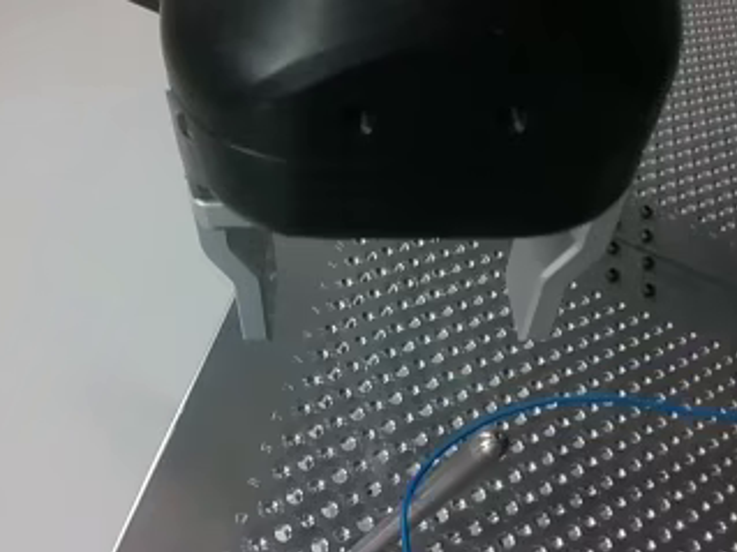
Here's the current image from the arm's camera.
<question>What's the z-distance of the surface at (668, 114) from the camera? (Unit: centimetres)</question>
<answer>72.1 cm</answer>
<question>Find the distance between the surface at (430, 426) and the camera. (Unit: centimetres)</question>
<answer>41.7 cm</answer>
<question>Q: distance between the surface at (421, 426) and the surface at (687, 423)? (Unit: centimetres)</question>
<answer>19.8 cm</answer>
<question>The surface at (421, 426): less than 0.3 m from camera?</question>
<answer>No</answer>
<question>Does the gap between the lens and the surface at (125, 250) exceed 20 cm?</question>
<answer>Yes</answer>
